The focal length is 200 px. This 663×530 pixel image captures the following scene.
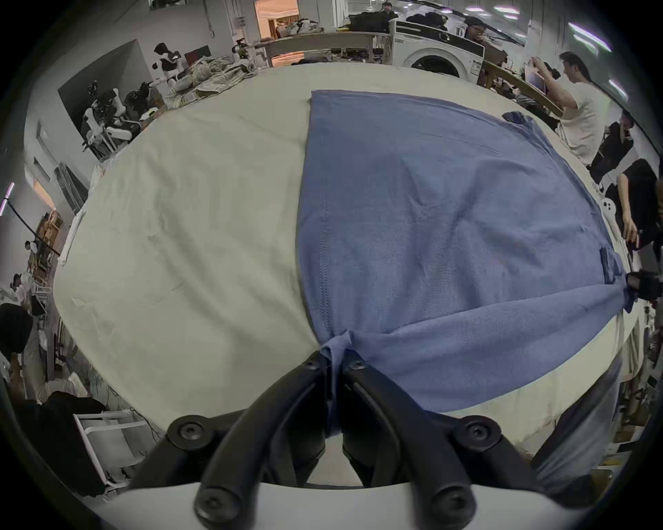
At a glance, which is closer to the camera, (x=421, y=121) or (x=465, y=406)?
(x=465, y=406)

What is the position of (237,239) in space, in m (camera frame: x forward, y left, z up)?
(0.155, 0.081, 0.022)

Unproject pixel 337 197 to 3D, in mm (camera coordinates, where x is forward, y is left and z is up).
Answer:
(156, -5, 56)

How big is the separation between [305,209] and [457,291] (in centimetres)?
14.1

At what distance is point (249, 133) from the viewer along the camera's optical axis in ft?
0.693

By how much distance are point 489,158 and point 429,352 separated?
0.247 m

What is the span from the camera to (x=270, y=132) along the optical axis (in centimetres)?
20.6

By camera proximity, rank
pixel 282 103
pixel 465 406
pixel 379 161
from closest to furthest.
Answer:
pixel 465 406
pixel 379 161
pixel 282 103

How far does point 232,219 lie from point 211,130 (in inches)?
9.02

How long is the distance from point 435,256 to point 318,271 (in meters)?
0.093

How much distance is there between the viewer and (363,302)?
0.425 feet

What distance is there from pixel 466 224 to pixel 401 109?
0.192 meters

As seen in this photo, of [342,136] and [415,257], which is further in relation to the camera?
[342,136]

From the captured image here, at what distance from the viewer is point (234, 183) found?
0.174 metres

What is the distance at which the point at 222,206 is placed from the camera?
0.539 feet

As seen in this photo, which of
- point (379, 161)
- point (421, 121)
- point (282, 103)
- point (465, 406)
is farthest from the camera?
point (282, 103)

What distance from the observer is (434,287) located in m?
0.136

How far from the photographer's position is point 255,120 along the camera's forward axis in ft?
0.753

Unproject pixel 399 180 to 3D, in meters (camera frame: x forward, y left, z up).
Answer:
(0.162, -0.061, 0.078)

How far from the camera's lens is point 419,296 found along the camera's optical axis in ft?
0.439

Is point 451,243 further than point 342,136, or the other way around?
point 342,136

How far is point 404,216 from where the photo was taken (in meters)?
0.153

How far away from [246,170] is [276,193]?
2.11 inches
